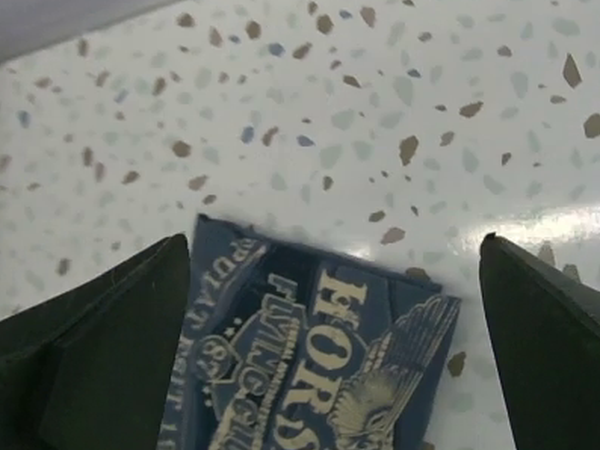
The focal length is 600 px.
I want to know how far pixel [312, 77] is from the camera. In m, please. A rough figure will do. 0.51
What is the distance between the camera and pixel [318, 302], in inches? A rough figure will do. 18
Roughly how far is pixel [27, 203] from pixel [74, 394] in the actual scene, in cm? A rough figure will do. 60
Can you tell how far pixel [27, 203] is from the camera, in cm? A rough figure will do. 64
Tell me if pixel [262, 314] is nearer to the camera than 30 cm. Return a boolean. False
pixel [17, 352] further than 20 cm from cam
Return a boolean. False
